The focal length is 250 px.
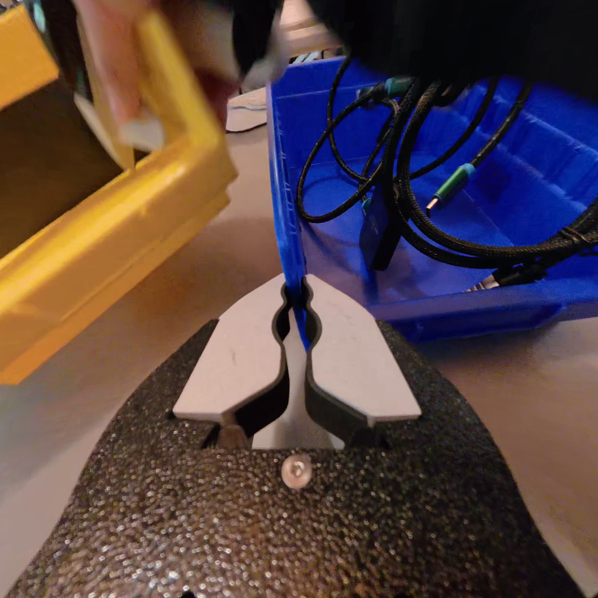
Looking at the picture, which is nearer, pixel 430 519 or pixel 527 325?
pixel 430 519

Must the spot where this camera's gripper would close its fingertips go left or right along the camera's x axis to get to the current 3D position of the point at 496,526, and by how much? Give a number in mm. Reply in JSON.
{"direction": "right", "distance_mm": 34}

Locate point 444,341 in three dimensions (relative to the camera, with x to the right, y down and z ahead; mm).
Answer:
(104, 31, 179)

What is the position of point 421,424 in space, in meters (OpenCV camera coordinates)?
(0.030, 0.031, 0.061)

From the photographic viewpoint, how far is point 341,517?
4.3 centimetres

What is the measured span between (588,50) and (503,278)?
0.130m

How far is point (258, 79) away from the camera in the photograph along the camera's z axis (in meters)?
0.135

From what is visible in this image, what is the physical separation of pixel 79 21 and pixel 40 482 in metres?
0.259

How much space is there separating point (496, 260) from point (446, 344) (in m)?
0.066

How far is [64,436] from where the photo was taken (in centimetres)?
16.5

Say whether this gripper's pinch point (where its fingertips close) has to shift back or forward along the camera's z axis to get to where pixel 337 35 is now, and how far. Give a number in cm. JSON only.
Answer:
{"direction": "back", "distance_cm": 6.2}

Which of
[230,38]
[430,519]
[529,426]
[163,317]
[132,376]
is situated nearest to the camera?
[430,519]

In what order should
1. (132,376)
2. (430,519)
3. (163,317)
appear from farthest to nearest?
(163,317)
(132,376)
(430,519)

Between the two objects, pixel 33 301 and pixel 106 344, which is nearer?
pixel 33 301

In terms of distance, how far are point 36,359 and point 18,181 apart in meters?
0.160

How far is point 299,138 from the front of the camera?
1.022 ft

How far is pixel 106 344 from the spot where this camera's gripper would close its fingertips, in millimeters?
175

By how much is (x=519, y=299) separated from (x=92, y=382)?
281mm

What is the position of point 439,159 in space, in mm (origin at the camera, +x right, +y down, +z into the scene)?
(129, -128, 231)

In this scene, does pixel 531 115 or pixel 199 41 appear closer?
pixel 199 41

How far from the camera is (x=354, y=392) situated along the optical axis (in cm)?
6.8

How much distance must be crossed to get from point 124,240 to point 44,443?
0.146 metres

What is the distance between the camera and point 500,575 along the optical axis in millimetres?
38

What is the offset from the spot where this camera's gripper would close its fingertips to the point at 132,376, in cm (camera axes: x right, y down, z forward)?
(-12.3, 6.8, 4.3)

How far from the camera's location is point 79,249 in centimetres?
12.9

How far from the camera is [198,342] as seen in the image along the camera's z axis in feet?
0.275

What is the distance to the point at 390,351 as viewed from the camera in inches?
3.20
